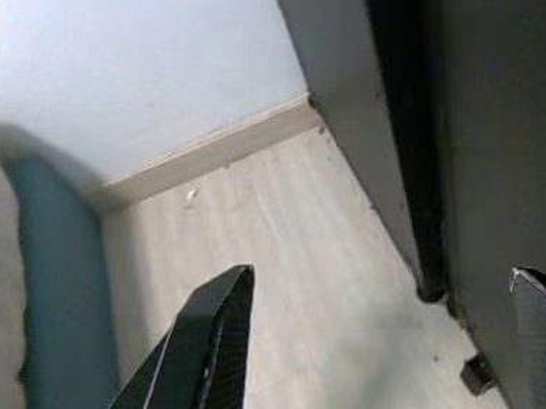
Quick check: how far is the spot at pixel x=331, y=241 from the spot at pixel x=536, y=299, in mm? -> They're about 888 mm apart.
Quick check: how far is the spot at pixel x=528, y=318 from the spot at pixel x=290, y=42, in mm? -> They're about 943 mm apart.
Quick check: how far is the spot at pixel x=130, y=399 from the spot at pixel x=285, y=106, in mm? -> They're about 1044 mm apart.
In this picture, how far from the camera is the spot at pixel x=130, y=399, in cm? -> Estimated at 7.5 cm.
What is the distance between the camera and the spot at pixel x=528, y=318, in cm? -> That's 10.0 cm.
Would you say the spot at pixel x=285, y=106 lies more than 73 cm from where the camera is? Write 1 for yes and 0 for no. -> 1
